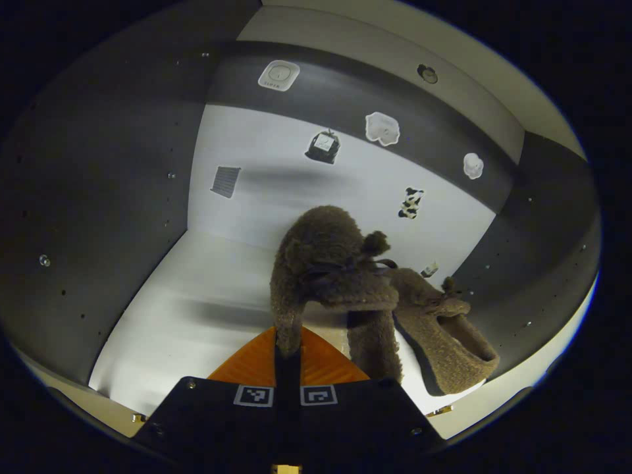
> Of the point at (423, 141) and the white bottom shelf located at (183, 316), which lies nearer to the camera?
The white bottom shelf located at (183, 316)
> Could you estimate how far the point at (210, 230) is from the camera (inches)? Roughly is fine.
10 inches
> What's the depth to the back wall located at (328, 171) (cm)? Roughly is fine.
23 centimetres
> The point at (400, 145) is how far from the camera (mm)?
217 millimetres
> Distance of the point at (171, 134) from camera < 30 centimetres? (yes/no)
Yes
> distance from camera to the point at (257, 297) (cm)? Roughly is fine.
21 centimetres
